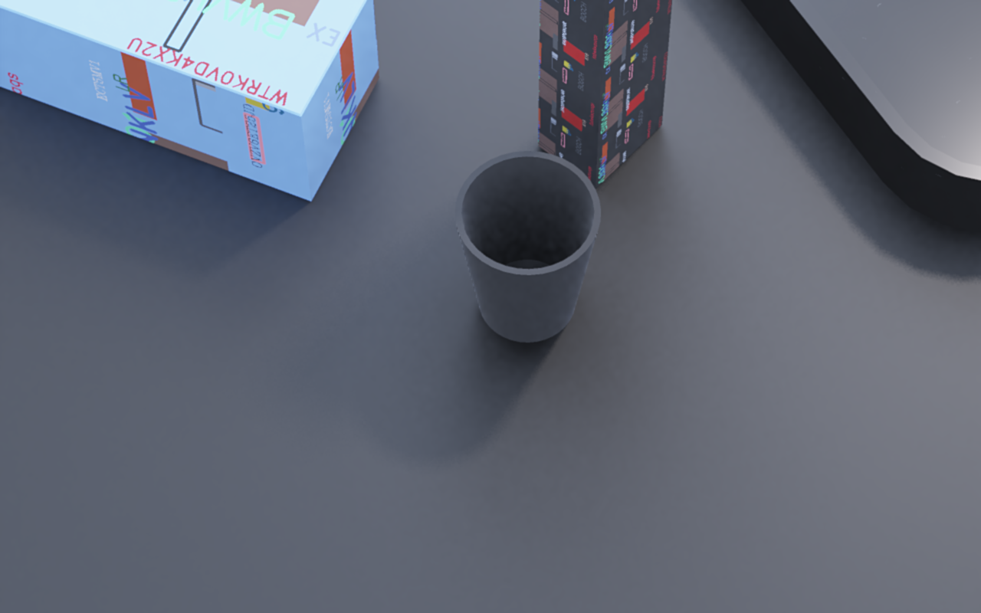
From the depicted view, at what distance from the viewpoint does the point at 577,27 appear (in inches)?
48.34

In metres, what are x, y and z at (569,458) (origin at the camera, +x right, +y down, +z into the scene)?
(0.036, 0.069, 1.253)

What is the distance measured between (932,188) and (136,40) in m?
0.378

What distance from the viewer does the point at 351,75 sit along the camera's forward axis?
1312mm

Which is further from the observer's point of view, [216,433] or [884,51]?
[884,51]

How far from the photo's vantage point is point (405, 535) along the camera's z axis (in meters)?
1.234

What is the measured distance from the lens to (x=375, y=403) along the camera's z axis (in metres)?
1.268

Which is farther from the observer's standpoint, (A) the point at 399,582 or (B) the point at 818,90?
(B) the point at 818,90

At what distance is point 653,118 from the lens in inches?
52.28

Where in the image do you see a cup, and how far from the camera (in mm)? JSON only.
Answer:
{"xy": [527, 233], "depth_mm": 1285}

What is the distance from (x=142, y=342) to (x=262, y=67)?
14.0 cm

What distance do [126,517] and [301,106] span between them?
20.3cm

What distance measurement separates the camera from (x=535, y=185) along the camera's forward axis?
1257 millimetres

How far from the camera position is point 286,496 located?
4.083 ft

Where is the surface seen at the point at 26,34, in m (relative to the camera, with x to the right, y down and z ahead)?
(-0.219, -0.128, 1.303)

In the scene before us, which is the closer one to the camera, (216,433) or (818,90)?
(216,433)

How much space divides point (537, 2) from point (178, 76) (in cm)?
20.3

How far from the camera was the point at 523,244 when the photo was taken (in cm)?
129.2
